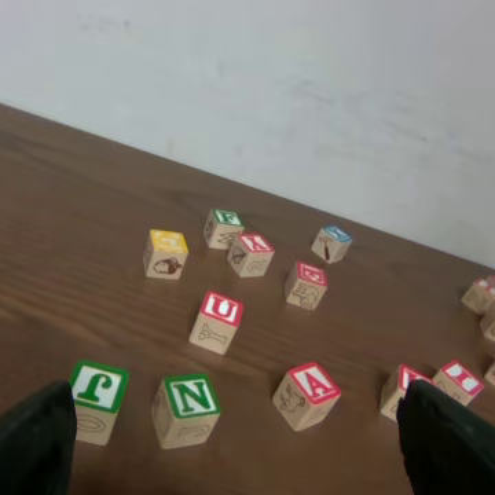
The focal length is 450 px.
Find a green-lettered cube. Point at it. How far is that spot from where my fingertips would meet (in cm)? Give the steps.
Where the fingertips would meet: at (229, 405), depth: about 9.5 cm
Green-lettered cube: at (98, 382), depth: about 24.9 cm
Forward = object depth - fingertip depth = 24.9 - 9.5 = 15.4 cm
Right of the fingertips: about -7.5 cm
Down from the fingertips: about 4.2 cm
Distance = sqrt(forward^2 + right^2 + down^2) = sqrt(15.4^2 + (-7.5)^2 + 4.2^2) = 17.6 cm
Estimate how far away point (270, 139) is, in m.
0.595
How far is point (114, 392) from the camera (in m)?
0.248
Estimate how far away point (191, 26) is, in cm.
53.2
